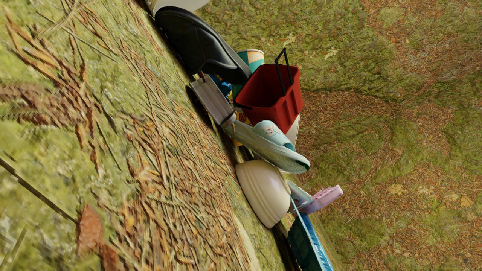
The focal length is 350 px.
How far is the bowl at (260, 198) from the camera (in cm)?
72.7
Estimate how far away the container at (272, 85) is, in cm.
78.4
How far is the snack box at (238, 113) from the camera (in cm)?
106.5
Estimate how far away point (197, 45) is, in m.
0.735
